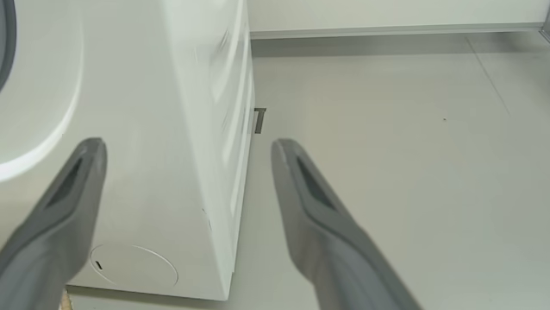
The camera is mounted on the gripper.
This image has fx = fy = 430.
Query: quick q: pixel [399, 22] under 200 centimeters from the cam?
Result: yep
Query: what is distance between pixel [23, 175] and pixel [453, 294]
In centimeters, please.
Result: 51.0 centimeters
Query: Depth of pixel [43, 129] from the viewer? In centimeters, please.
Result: 35.4 centimeters
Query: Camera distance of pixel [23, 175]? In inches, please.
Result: 14.6 inches
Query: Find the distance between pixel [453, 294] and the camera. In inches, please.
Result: 22.3 inches
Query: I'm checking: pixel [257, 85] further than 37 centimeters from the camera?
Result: yep
